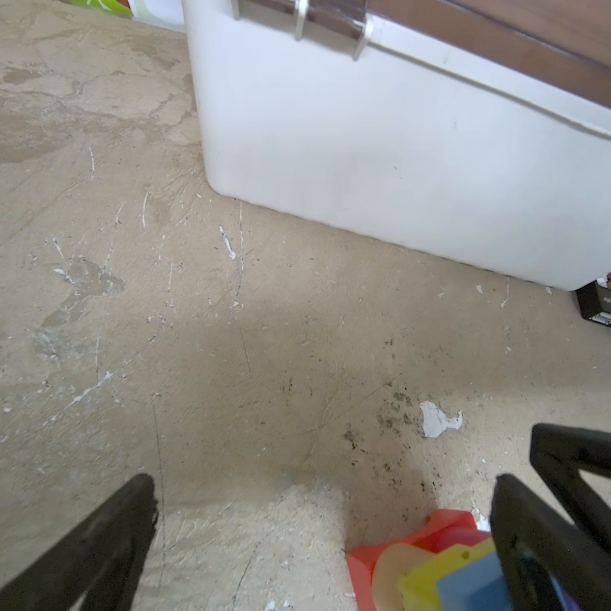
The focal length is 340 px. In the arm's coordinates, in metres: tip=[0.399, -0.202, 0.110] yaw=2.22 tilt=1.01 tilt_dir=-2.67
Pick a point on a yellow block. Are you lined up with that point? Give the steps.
Yellow block: at (419, 584)
Spot straight below the gripper: (271, 505)
Gap right in the image ≈ 0.039 m
Gap up in the image ≈ -0.022 m
Image right, in the arm's axes = (cos(yaw), sin(yaw)) = (cos(2.22), sin(2.22)) = (-0.605, 0.797)
Image up, in the arm's axes = (-sin(yaw), cos(yaw)) = (-0.797, -0.605)
Move = gap right × image right + gap up × image up = 0.039 × (-0.605, 0.797) + (-0.022) × (-0.797, -0.605) = (-0.006, 0.044) m
Goal = tip + move = (0.399, -0.202) + (-0.006, 0.044) = (0.393, -0.158) m
Distance to move = √((-0.006)² + 0.044²) = 0.044 m
Lined up (within 0.02 m)? 0.044 ≥ 0.02, so no
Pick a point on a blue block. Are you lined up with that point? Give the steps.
Blue block: at (473, 588)
Spot straight below the gripper: (271, 505)
Gap right in the image ≈ 0.040 m
Gap up in the image ≈ -0.019 m
Image right, in the arm's axes = (cos(yaw), sin(yaw)) = (cos(2.22), sin(2.22)) = (-0.605, 0.797)
Image up, in the arm's axes = (-sin(yaw), cos(yaw)) = (-0.797, -0.605)
Move = gap right × image right + gap up × image up = 0.040 × (-0.605, 0.797) + (-0.019) × (-0.797, -0.605) = (-0.009, 0.043) m
Goal = tip + move = (0.399, -0.202) + (-0.009, 0.043) = (0.390, -0.159) m
Distance to move = √((-0.009)² + 0.043²) = 0.044 m
Lined up (within 0.02 m)? 0.044 ≥ 0.02, so no
